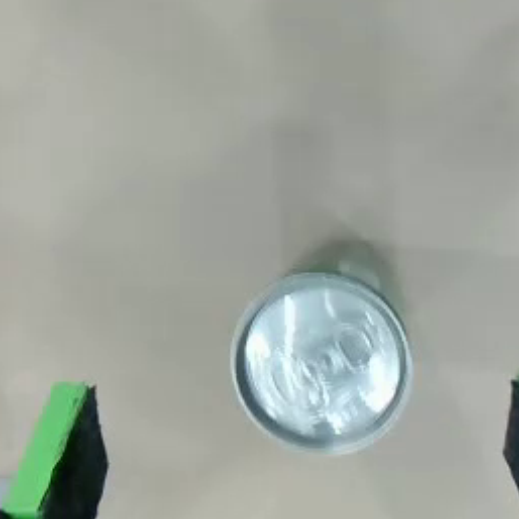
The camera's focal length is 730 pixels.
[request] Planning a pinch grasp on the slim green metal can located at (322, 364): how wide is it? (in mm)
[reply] 52 mm
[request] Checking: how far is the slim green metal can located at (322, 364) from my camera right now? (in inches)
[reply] 8.2 in
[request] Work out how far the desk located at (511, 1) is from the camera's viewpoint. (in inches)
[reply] 12.9 in
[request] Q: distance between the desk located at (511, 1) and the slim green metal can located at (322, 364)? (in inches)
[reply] 8.1 in
